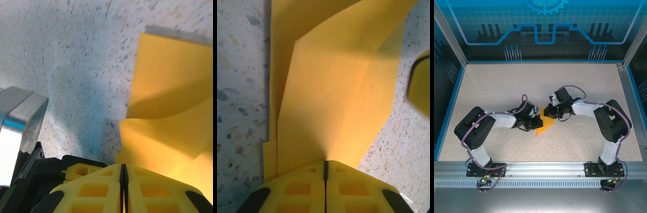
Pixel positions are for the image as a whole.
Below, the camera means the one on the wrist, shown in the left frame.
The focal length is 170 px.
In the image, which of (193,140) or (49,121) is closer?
(193,140)

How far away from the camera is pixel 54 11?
182 millimetres

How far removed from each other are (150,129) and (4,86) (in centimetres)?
39.5

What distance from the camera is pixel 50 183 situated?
128 millimetres

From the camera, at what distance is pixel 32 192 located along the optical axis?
121 mm

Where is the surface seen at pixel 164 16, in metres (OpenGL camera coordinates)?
(0.033, 0.051, -0.095)

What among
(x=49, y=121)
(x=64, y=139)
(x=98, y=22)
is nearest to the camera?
(x=98, y=22)

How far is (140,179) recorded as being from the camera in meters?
0.070

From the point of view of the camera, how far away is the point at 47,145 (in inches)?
11.00

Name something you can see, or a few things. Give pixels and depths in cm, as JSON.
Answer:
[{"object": "layers", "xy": [192, 115], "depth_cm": 9.5}]

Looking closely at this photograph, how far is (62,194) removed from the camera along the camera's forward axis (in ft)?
0.202

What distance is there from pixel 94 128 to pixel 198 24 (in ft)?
0.403

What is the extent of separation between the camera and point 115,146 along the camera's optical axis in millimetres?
152

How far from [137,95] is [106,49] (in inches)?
1.75

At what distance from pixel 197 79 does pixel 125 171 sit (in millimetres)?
60

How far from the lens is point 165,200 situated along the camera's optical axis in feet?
0.180

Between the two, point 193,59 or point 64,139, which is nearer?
point 193,59

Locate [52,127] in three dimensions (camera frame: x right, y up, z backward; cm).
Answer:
(-7.5, -2.9, -25.0)
